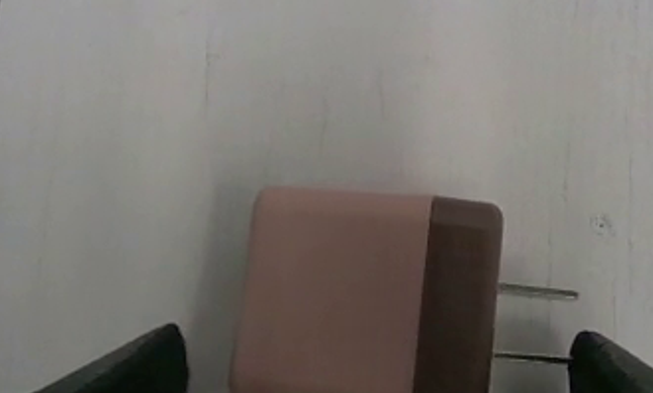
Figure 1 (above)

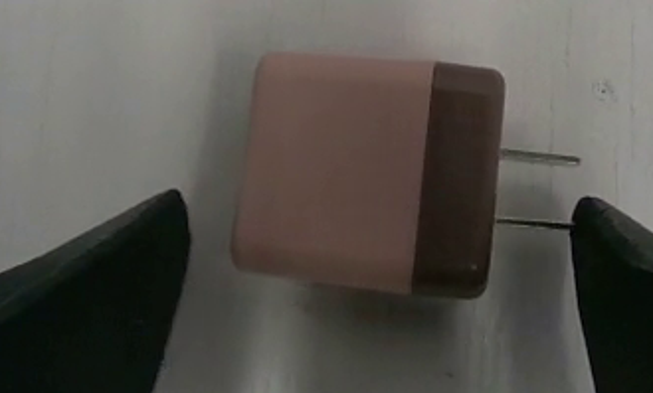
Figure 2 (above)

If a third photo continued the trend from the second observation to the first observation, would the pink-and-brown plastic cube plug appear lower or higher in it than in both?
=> lower
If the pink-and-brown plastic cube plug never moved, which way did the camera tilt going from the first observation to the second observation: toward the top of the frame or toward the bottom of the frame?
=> toward the bottom of the frame
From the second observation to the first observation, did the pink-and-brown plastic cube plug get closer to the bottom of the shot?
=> yes
